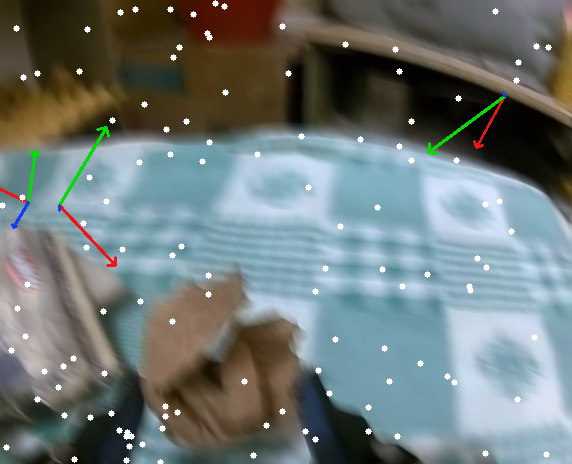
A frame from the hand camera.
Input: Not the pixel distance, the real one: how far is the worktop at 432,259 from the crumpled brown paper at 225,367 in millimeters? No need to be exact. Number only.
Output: 179
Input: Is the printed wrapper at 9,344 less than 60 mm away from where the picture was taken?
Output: No.
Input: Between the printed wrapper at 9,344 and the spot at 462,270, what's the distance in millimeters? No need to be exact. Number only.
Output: 270
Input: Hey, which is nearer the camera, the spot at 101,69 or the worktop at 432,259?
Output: worktop at 432,259
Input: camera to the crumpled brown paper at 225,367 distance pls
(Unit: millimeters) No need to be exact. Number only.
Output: 106
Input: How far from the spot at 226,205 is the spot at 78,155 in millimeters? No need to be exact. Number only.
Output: 158
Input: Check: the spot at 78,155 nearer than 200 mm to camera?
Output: No.
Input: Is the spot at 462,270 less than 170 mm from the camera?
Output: No.
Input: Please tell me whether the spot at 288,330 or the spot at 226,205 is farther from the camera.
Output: spot at 226,205
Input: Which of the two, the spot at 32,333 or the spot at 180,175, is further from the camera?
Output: spot at 180,175
